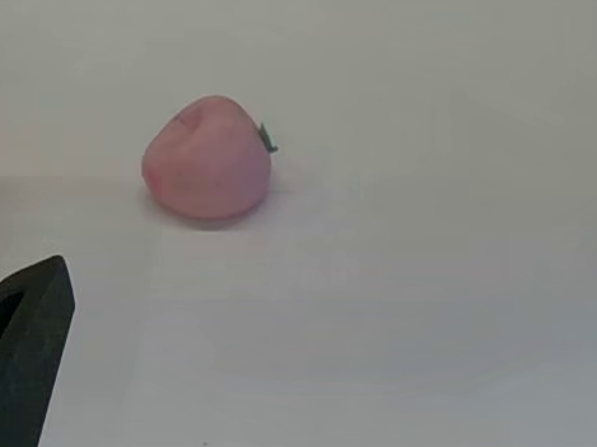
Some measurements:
### which way should the pale-pink peach move sideways to be horizontally centered in the image? one word please. Format: JSON
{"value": "right"}

### With the gripper camera view in mind, would the pale-pink peach be narrower than 10 cm? Format: JSON
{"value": true}

